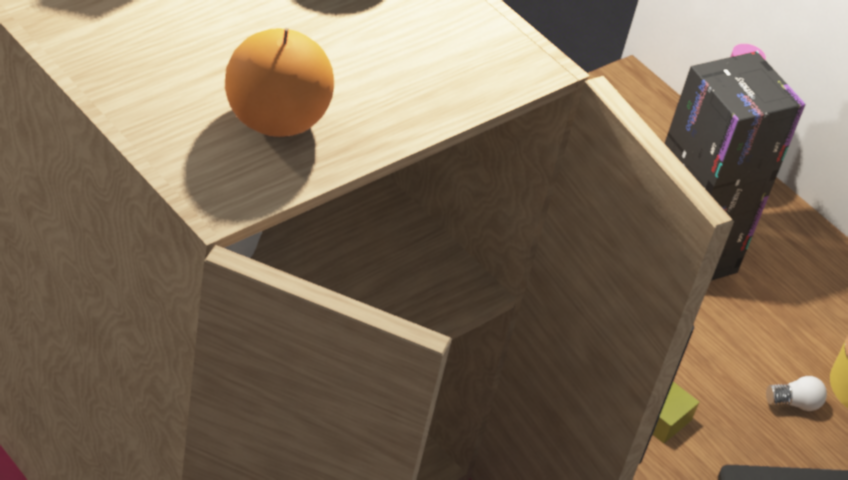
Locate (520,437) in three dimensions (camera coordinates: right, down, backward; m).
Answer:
(0.070, 0.144, -1.311)

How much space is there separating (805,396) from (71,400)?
0.62 m

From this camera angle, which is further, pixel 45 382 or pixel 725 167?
pixel 725 167

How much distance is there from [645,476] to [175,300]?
0.54 metres

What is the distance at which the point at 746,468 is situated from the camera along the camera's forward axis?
4.719 ft

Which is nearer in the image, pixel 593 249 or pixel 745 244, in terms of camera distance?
pixel 593 249

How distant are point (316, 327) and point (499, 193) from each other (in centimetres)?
29.7

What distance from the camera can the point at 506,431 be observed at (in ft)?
4.35

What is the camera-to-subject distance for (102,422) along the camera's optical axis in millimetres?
1176

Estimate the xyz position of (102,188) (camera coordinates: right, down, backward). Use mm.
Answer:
(-186, -30, -1040)

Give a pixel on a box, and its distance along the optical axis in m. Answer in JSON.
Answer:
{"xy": [735, 140], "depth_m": 1.461}

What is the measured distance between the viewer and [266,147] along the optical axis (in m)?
1.02

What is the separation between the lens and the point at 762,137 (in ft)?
4.84

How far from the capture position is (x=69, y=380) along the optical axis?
1.19 m

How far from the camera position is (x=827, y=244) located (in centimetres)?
166.0

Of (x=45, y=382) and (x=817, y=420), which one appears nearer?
(x=45, y=382)

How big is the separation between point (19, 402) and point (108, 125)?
344 mm

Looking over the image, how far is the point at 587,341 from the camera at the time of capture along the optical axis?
3.918 ft
